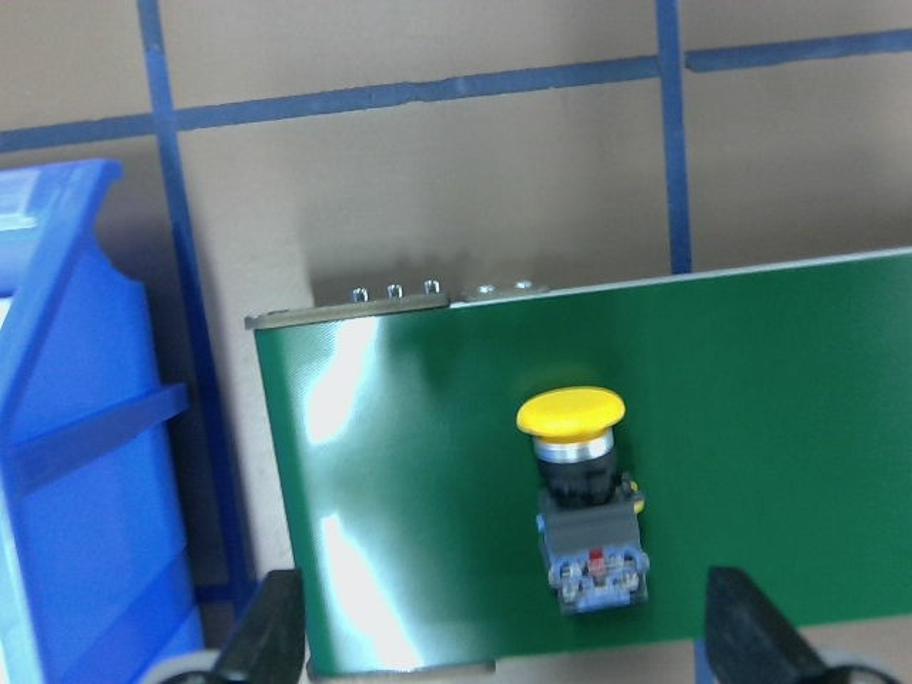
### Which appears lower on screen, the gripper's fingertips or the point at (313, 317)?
the gripper's fingertips

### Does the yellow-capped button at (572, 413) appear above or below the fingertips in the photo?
above

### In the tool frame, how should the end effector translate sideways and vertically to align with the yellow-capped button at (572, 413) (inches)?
right 1.2, up 0.8

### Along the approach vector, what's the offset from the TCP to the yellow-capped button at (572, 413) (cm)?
9.4

